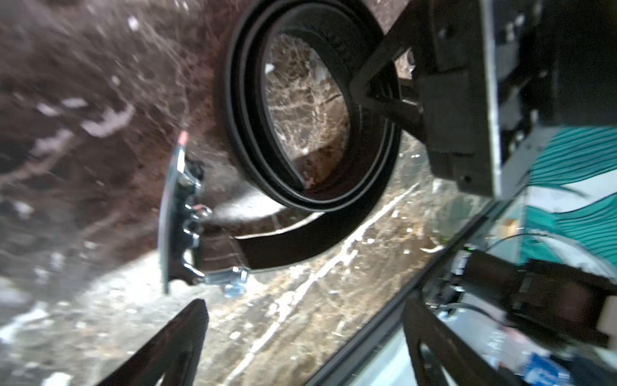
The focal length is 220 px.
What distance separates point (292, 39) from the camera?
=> 6 inches
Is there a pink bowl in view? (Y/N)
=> N
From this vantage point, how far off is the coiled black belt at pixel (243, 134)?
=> 4 inches
